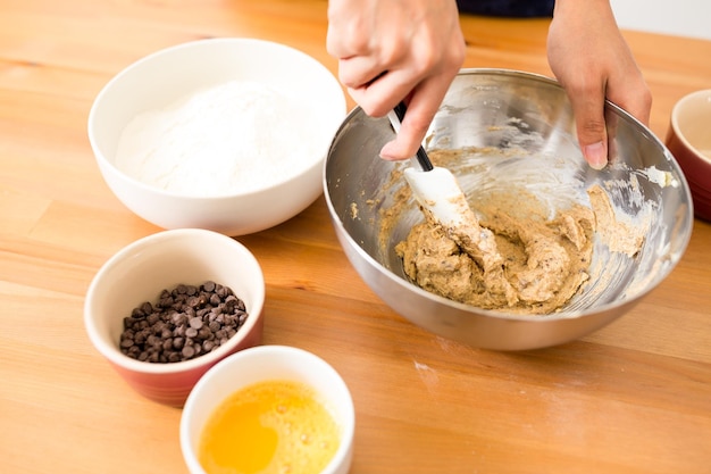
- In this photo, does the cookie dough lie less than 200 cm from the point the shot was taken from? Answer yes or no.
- Yes.
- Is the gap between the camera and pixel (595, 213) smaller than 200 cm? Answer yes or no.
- Yes.
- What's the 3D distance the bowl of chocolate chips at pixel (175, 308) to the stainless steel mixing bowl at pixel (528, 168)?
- Approx. 30.4 cm.
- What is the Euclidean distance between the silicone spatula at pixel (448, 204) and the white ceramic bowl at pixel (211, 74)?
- Approx. 26.6 cm.
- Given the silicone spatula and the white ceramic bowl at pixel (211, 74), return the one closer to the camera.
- The silicone spatula.
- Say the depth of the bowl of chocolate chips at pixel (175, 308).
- Approx. 69.4 cm.
